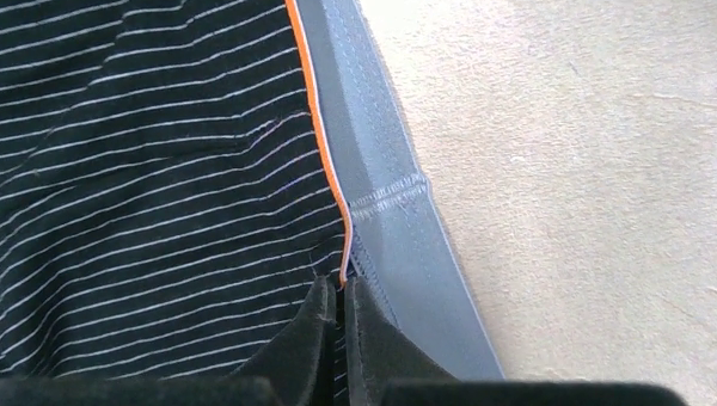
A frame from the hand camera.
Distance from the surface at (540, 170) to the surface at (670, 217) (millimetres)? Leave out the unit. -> 42
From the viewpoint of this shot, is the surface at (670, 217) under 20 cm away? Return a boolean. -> True
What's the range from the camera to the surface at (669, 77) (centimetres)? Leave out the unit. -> 15.1
